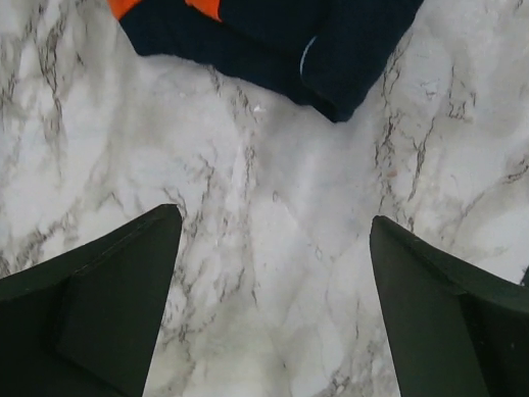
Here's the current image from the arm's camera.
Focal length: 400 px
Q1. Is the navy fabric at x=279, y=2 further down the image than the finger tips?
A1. no

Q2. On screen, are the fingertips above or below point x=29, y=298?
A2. above

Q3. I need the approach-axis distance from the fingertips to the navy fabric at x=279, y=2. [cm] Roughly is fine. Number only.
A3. 11

